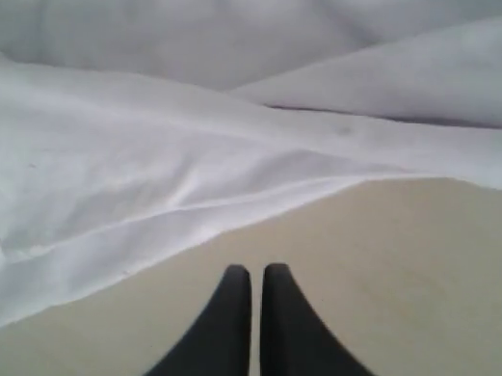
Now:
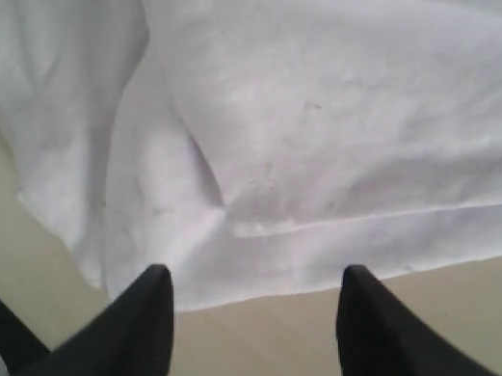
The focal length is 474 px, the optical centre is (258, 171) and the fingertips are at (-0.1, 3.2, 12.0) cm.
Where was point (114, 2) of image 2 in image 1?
out of view
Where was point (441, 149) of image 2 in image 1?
[108, 187]
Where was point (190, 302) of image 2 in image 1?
out of view
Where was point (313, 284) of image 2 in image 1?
[74, 293]
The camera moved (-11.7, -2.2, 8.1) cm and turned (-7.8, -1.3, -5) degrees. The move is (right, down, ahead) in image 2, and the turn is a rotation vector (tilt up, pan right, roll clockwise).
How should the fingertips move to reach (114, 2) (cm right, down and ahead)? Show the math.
Same point in image 1: out of view, so can't triangulate
Estimated depth ≈ 18.2 cm
Right of the camera = (x - centre x) * depth / focal length = (114 - 258) * 18.2 / 474 = -5.5 cm
Down from the camera = (y - centre y) * depth / focal length = (2 - 171) * 18.2 / 474 = -6.5 cm
Offset = (right, down, depth) - fingertips = (-5.5, -6.5, 18.2) - (-0.1, 3.2, 12.0) = (-5.4, -9.7, 6.2) cm
Between the fingers? no
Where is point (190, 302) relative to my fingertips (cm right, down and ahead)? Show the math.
Same point in image 1: out of view, so can't triangulate
Estimated depth ≈ 19.2 cm
Right of the camera = (x - centre x) * depth / focal length = (190 - 258) * 19.2 / 474 = -2.8 cm
Down from the camera = (y - centre y) * depth / focal length = (302 - 171) * 19.2 / 474 = 5.3 cm
Offset = (right, down, depth) - fingertips = (-2.8, 5.3, 19.2) - (-0.1, 3.2, 12.0) = (-2.7, 2.1, 7.2) cm
Between the fingers? no
